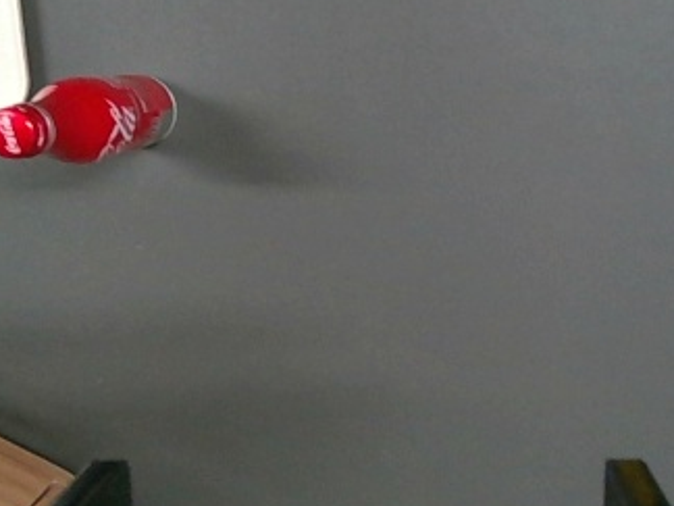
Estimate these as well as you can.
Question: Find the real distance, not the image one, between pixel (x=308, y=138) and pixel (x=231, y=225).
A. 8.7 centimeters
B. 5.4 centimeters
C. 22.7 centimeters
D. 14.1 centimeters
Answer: A. 8.7 centimeters

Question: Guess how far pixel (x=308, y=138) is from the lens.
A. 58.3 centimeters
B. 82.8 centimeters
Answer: A. 58.3 centimeters

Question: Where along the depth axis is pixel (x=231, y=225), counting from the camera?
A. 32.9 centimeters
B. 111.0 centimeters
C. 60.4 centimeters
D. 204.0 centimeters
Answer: C. 60.4 centimeters

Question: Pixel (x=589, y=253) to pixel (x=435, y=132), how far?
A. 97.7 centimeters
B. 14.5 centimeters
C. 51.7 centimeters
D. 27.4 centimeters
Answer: B. 14.5 centimeters

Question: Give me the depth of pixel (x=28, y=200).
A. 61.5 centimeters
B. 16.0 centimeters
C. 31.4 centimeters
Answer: A. 61.5 centimeters

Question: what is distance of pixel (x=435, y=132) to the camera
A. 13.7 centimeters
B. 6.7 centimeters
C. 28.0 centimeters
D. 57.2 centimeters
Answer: D. 57.2 centimeters

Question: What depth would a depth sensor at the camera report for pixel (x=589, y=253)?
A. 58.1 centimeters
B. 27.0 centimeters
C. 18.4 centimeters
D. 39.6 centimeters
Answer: A. 58.1 centimeters

